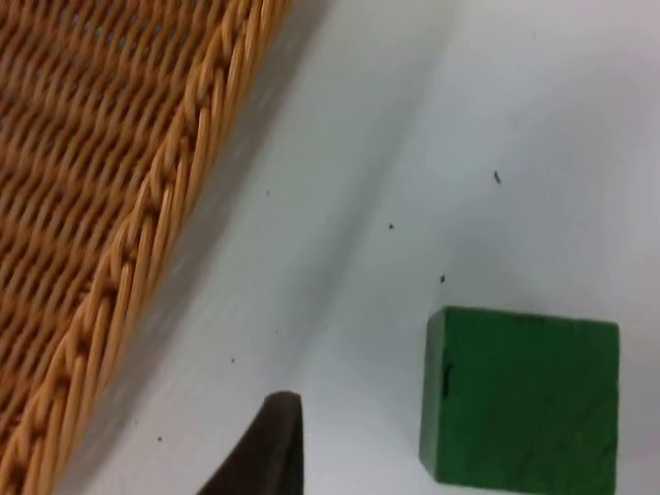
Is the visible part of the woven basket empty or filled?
It looks empty.
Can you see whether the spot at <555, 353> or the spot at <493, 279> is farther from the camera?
The spot at <493, 279>.
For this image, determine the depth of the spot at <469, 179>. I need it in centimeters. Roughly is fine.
Roughly 24 centimetres.
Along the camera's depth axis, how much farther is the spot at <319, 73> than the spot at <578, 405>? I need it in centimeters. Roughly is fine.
Roughly 7 centimetres.
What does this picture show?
A green block sits on a white surface with dark specks, near a brown woven basket, with a dark gripper tip at the bottom edge.
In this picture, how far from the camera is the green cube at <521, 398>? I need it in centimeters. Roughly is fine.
Roughly 18 centimetres.
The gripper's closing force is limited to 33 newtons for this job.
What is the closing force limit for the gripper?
33 newtons
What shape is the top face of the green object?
Its top face is roughly square.
